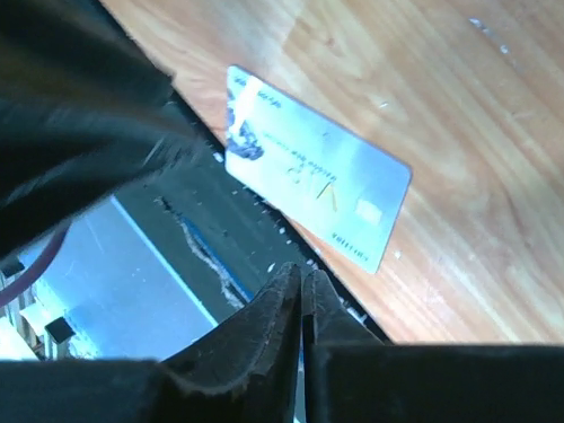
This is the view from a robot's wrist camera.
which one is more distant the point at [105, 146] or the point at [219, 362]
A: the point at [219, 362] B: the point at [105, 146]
B
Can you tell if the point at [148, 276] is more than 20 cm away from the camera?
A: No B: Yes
B
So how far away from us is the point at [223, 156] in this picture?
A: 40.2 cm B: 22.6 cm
B
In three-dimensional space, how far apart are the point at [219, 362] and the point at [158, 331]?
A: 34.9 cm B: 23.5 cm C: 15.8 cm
A
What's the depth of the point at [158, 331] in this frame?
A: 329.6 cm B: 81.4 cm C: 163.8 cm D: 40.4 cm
D
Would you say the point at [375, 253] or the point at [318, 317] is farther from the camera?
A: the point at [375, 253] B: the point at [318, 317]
A
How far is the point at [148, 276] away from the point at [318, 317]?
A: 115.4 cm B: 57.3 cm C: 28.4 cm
C
